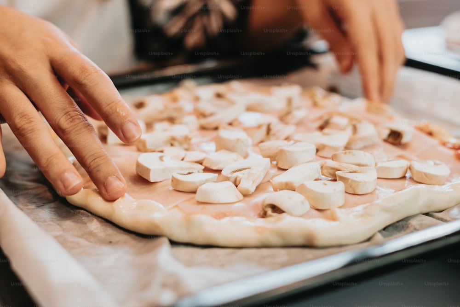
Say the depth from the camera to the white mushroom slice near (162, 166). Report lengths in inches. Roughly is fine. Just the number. 15
